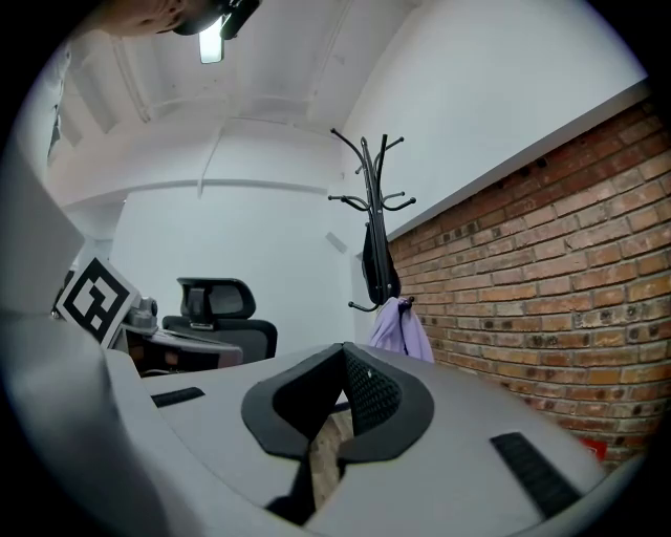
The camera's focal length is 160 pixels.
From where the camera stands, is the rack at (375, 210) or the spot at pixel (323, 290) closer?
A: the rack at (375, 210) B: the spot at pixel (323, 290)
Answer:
A: the rack at (375, 210)
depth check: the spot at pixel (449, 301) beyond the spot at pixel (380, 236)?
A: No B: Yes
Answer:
B: Yes
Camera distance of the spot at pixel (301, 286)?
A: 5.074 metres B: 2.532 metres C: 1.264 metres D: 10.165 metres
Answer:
C: 1.264 metres
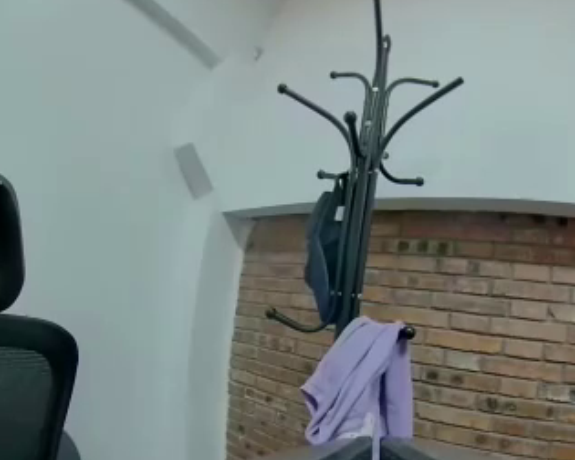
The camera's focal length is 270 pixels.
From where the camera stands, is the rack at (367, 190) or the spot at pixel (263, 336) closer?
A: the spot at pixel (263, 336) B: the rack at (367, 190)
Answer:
B: the rack at (367, 190)
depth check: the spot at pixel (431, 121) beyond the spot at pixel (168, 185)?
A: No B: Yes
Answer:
A: No
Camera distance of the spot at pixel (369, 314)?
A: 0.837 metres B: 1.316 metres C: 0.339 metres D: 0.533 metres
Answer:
A: 0.837 metres
